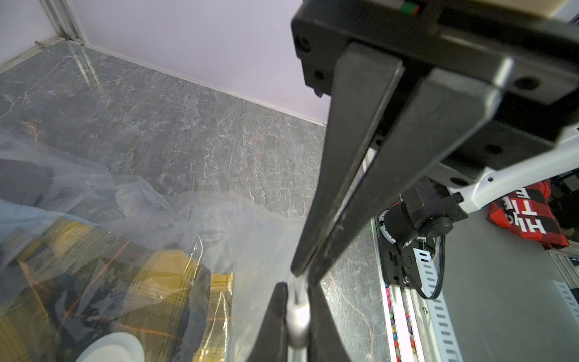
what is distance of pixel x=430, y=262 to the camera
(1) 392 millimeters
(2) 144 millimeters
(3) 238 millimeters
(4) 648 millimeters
(1) 392 millimeters
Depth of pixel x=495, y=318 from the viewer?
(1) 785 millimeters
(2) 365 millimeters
(2) 365 millimeters
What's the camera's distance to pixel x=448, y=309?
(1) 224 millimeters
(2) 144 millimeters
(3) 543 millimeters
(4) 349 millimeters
(4) 349 millimeters
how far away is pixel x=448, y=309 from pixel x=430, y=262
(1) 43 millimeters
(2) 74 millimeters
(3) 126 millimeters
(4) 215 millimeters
(2) 74 millimeters
